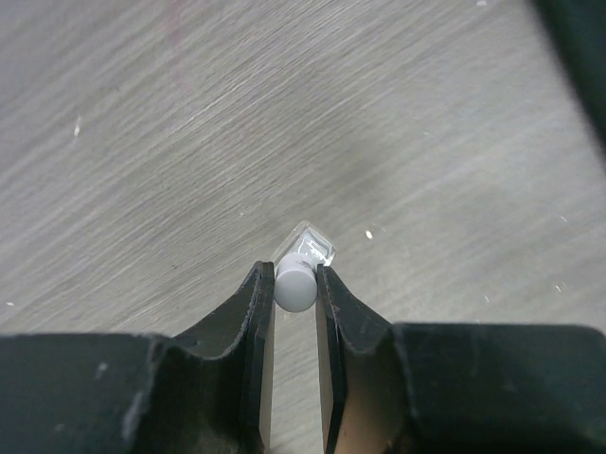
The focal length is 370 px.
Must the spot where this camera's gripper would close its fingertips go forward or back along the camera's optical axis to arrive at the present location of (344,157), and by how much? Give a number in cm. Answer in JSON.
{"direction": "forward", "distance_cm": 11.8}

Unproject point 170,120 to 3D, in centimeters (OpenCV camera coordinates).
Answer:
(-10.0, -8.2, 27.8)

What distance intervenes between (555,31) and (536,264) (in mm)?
154

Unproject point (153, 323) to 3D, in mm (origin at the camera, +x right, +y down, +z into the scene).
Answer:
(-121, 77, 298)

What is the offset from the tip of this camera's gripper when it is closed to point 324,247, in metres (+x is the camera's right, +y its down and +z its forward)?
(0.012, -0.010, 0.010)

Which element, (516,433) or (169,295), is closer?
(516,433)

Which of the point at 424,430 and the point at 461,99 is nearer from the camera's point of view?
the point at 424,430

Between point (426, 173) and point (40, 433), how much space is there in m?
0.26

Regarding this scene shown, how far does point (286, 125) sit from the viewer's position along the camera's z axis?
0.27m

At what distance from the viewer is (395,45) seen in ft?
0.84

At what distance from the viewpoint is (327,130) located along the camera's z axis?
266 millimetres

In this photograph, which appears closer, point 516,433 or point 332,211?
point 516,433

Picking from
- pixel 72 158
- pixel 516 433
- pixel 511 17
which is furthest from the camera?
pixel 72 158

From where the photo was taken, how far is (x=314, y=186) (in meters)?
0.27

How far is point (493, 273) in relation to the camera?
263 mm

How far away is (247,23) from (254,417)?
0.887 feet

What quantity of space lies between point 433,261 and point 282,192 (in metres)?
0.12

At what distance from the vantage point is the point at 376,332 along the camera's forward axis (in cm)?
8.0

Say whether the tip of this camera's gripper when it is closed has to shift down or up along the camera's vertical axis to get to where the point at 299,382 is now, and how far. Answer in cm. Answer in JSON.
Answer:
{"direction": "down", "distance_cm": 10.1}

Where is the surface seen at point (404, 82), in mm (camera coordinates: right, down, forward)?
(70, -102, 257)

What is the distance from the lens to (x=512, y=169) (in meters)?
0.26

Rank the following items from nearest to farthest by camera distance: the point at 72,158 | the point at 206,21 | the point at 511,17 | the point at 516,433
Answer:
1. the point at 516,433
2. the point at 511,17
3. the point at 206,21
4. the point at 72,158

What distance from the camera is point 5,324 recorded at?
31.4 cm

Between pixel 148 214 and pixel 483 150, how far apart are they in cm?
25.1

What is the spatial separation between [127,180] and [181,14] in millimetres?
129

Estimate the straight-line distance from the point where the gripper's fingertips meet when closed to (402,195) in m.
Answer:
0.14

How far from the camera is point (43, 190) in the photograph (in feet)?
0.97
